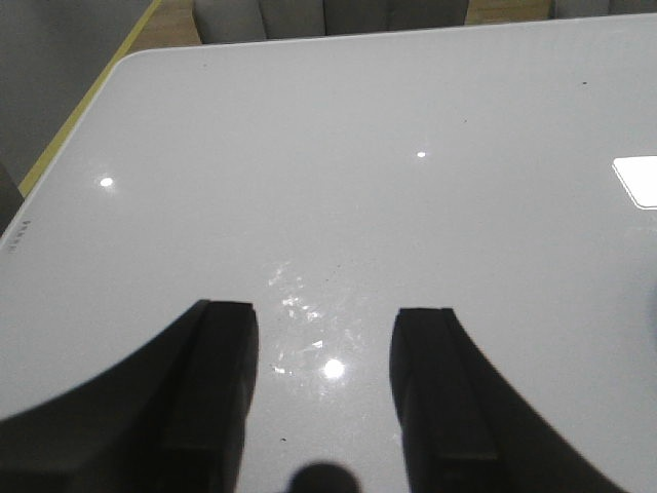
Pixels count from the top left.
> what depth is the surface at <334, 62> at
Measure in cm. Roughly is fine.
Roughly 71 cm.
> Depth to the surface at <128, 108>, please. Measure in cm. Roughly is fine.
Roughly 66 cm.
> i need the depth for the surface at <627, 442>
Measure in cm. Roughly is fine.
Roughly 31 cm.
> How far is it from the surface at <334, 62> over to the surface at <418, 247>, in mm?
Roughly 374 mm.
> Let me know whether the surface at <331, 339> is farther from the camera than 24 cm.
Yes.
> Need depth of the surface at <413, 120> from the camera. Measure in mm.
Roughly 586 mm.
